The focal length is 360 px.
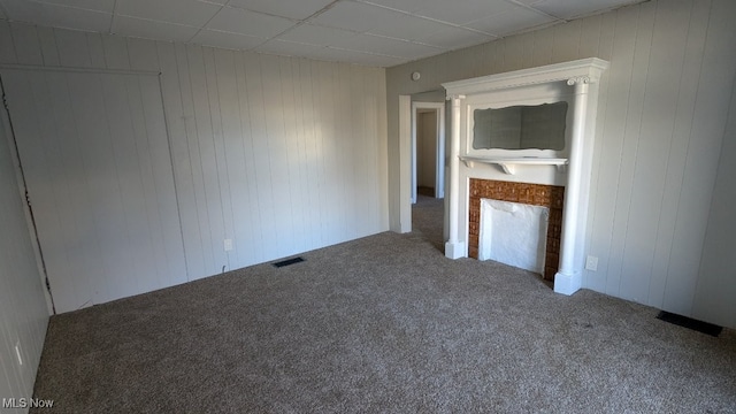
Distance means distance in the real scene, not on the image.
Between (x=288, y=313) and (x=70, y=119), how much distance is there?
7.76 feet

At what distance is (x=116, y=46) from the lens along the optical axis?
3010 millimetres

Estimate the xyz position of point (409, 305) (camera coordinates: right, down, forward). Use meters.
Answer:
(0.35, 0.81, 2.96)

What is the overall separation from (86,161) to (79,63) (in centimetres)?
78

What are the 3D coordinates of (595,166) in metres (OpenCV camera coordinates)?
(1.90, -0.34, 2.99)

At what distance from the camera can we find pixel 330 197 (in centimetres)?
461

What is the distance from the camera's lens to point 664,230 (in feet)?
8.85

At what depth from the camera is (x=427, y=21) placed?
9.53 feet

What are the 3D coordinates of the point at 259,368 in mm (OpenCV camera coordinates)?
(-669, 995, 2197)

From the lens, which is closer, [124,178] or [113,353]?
[113,353]

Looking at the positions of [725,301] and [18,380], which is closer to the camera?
[18,380]

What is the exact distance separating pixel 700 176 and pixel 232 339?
3473 mm

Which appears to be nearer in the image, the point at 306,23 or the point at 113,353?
the point at 113,353

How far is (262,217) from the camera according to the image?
4070mm

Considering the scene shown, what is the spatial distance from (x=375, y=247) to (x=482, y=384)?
263cm

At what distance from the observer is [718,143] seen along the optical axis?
2.39m

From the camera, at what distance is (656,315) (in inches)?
105

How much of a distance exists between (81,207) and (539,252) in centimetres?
415

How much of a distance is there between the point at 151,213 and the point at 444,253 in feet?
10.1

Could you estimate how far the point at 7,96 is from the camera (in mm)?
2643

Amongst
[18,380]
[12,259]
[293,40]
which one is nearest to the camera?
[18,380]

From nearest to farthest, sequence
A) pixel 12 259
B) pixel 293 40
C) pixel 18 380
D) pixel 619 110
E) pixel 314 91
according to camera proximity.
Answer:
pixel 18 380 → pixel 12 259 → pixel 619 110 → pixel 293 40 → pixel 314 91

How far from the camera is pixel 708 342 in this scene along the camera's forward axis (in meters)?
2.33
